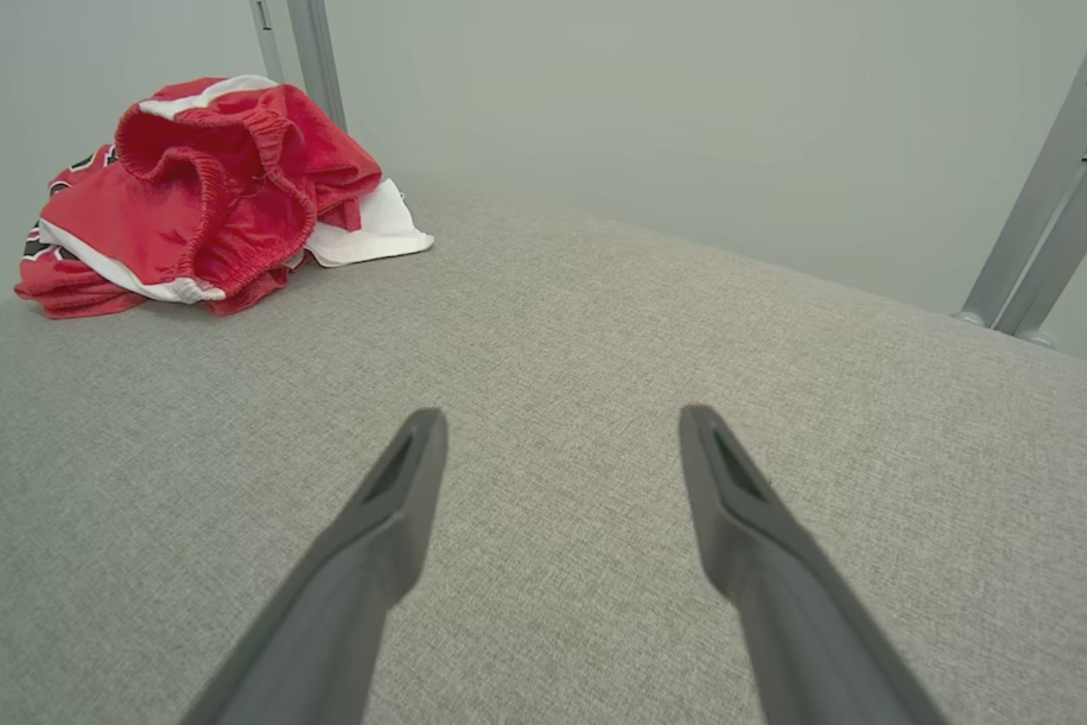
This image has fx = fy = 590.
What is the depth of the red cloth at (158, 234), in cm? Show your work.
True size: about 21.3 cm
Endpoints: (55, 316), (319, 108)
Apparent size = sqrt((319 - 55)^2 + (316 - 108)^2) = 336 px
Distance = focal length * true size / apparent size = 590 * 21.3 / 336 = 37.4 cm
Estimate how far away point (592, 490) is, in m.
0.241
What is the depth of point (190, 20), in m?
0.737
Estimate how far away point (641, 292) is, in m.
0.370
